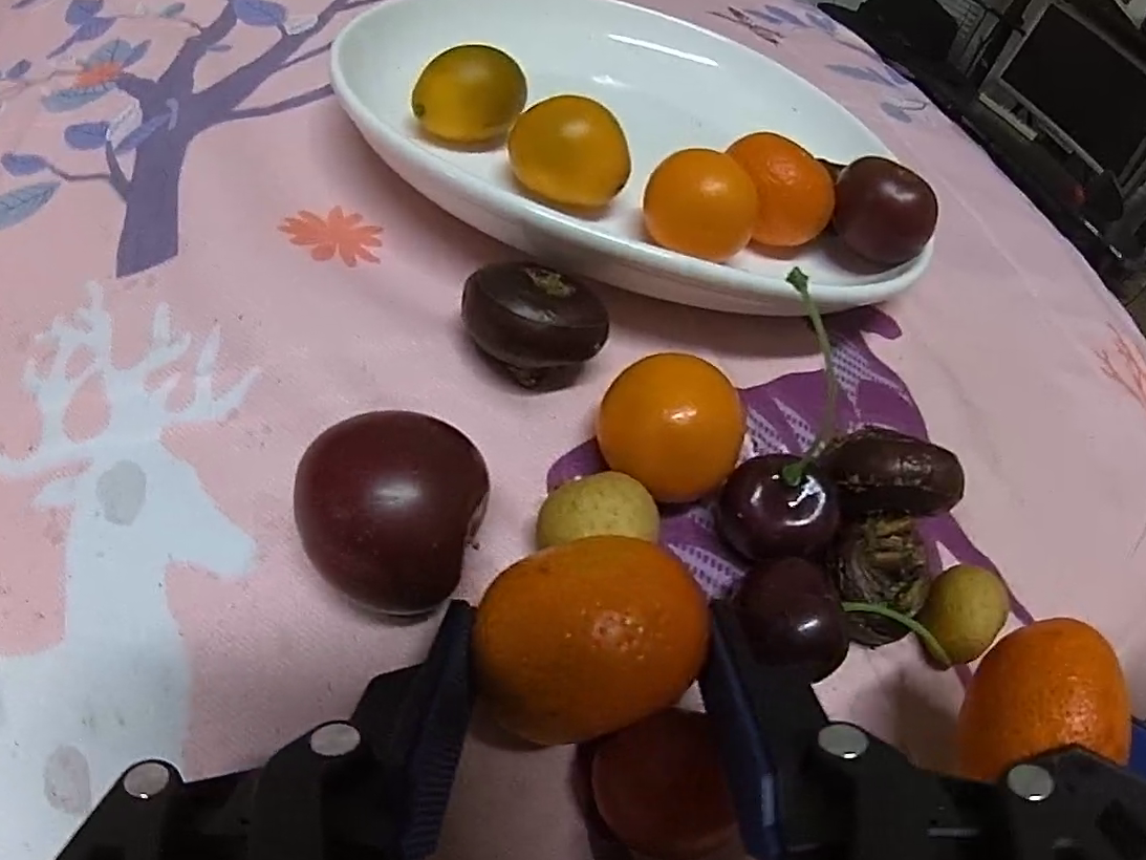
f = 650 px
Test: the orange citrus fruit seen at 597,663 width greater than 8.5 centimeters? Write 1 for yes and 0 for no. 0
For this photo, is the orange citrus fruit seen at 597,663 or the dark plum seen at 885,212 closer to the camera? The orange citrus fruit
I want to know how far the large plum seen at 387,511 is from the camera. Approx. 10.7 centimeters
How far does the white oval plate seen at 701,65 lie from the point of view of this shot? Approx. 30.6 centimeters
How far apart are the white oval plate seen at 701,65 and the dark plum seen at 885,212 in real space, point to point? Approx. 17.1 centimeters
